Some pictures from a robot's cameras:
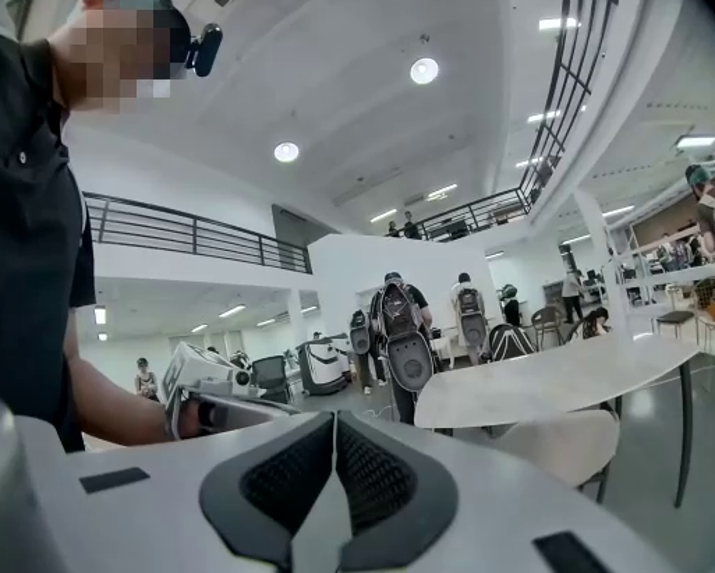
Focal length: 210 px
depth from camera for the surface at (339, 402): 10.3ft.
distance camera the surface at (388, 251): 15.7ft.
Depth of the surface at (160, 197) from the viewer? 9.0ft.
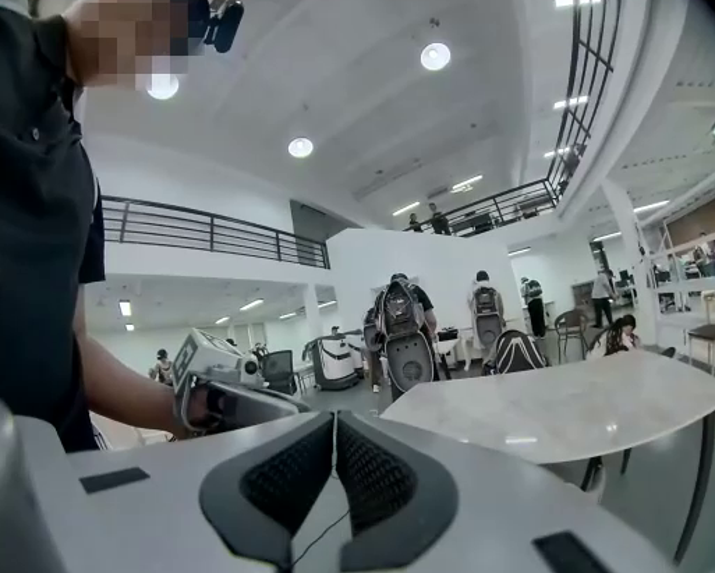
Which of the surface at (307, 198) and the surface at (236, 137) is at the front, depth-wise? The surface at (236, 137).
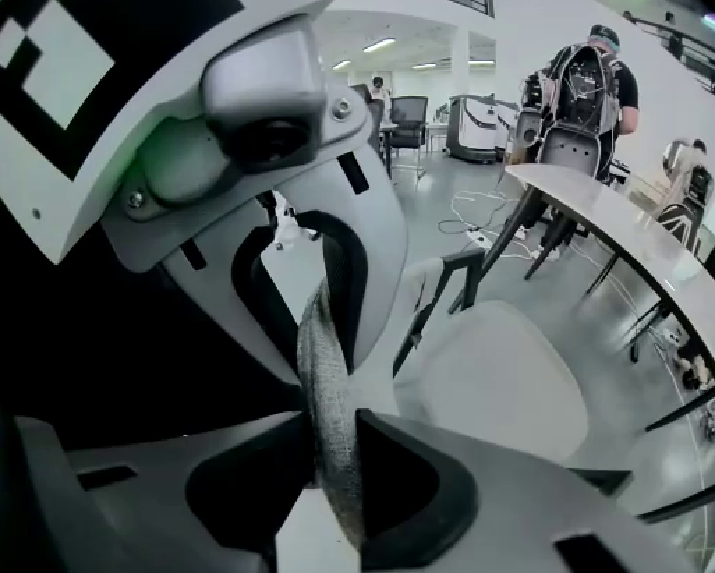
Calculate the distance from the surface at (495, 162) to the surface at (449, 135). 3.1ft.
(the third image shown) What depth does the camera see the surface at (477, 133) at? 9.2ft.
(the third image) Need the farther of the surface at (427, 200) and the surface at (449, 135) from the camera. The surface at (449, 135).
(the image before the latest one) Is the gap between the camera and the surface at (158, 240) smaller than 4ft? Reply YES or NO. NO.
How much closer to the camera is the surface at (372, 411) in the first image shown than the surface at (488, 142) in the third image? 1.4ft.
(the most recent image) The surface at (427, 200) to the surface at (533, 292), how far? 4.5ft.
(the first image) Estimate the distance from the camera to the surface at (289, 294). 15.6ft.
